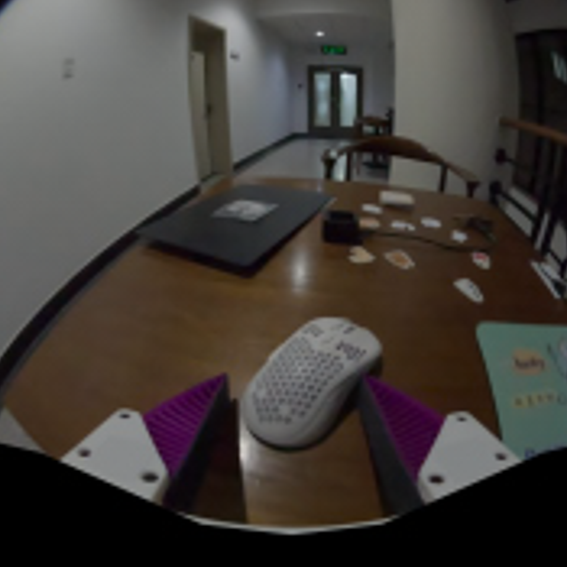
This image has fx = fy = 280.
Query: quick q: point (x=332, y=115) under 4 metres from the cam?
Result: No.
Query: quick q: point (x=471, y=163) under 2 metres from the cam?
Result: Yes.
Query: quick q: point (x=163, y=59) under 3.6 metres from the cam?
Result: Yes.
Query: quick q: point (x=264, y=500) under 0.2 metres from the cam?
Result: Yes.
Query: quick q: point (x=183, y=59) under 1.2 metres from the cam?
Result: No.
